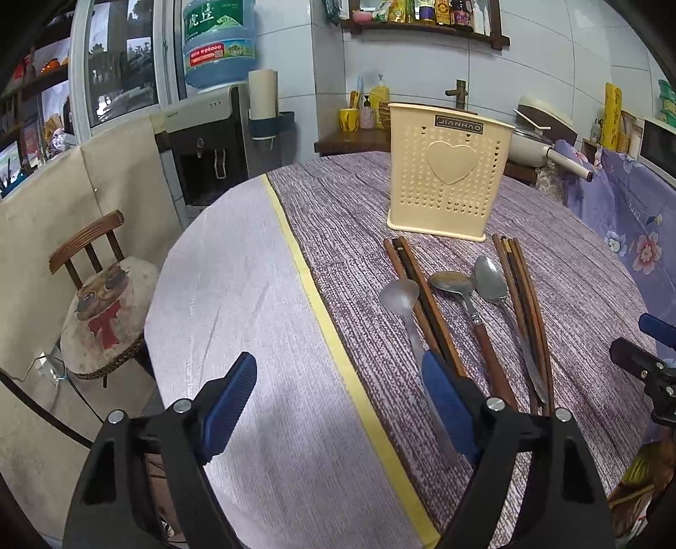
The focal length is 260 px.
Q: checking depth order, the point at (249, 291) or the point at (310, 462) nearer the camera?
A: The point at (310, 462)
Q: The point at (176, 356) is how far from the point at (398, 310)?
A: Approx. 7.4 inches
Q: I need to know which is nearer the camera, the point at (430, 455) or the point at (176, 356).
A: The point at (430, 455)
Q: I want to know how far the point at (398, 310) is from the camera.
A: Approx. 8.1 inches
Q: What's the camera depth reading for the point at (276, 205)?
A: Approx. 14.7 inches
